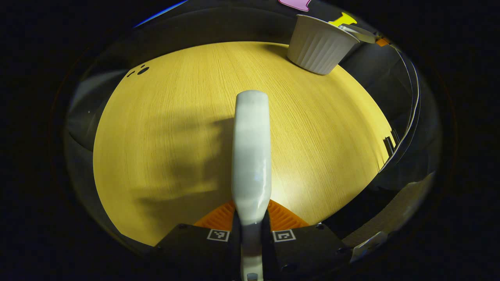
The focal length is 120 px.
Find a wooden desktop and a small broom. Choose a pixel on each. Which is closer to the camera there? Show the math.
Wooden desktop: at (164, 128), depth ≈ 16.9 cm
Small broom: at (252, 152), depth ≈ 9.3 cm
Compare the depths: 9.3 < 16.9
Closer to the camera: small broom
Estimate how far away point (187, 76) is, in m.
0.207
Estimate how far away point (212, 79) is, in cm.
21.1
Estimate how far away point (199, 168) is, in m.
0.163
